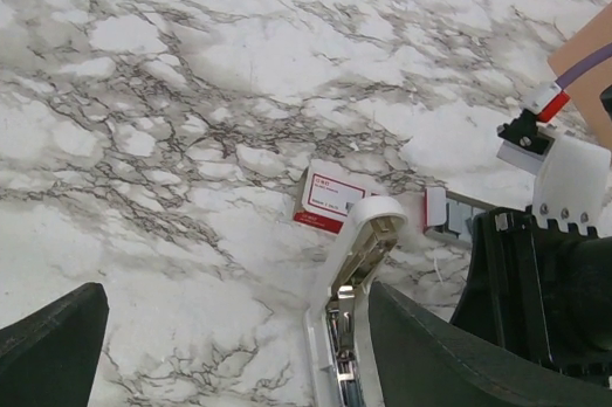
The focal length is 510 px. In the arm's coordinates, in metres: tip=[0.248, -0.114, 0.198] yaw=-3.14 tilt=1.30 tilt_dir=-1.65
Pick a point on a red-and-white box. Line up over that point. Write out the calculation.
Red-and-white box: at (331, 195)
Going straight down, the gripper lands at: (167, 378)
Error right in the picture ≈ 0.109 m
Error up in the picture ≈ 0.132 m
Picture right, in the arm's axes = (cos(yaw), sin(yaw)) = (cos(-3.14), sin(-3.14)) = (-1.000, -0.002)
Picture up, in the arm's axes = (-sin(yaw), cos(yaw)) = (0.002, -1.000)
Move = error right × picture right + error up × picture up = 0.109 × (-1.000, -0.002) + 0.132 × (0.002, -1.000) = (-0.109, -0.132) m
Target = tip + move = (0.248, -0.114) + (-0.109, -0.132) = (0.139, -0.246) m
Distance to move = √((-0.109)² + (-0.132)²) = 0.171 m
Lined up to begin with (within 0.02 m)? 0.171 ≥ 0.02, so no
